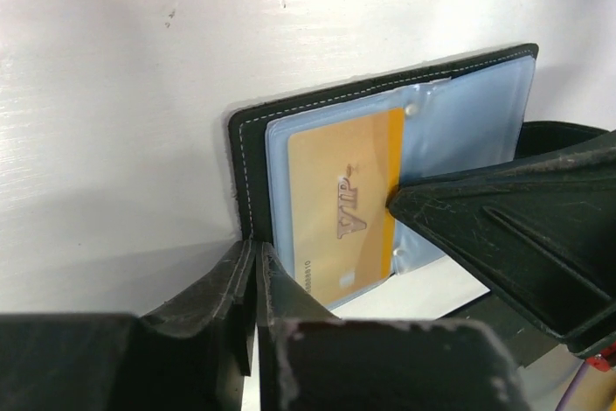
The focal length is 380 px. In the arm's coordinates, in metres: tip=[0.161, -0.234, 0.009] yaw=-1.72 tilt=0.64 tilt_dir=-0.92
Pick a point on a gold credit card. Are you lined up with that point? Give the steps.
Gold credit card: pixel (342, 153)
Going straight down, the gripper lands at: (251, 242)
Offset right in the picture ~ 0.036 m
Offset up in the picture ~ 0.034 m
Picture right, in the arm's axes = (cos(yaw), sin(yaw)) = (cos(-1.72), sin(-1.72)) = (-0.149, -0.989)
Picture up, in the arm's axes = (-sin(yaw), cos(yaw)) = (0.989, -0.149)
Move = offset right * picture right + offset up * picture up = 0.036 * (-0.149, -0.989) + 0.034 * (0.989, -0.149) = (0.028, -0.041) m
Target = tip + move = (0.161, -0.234) + (0.028, -0.041) = (0.189, -0.275) m
Length of the move = sqrt(0.028**2 + (-0.041)**2) = 0.050 m
Lined up (within 0.02 m)? 0.050 >= 0.02, so no
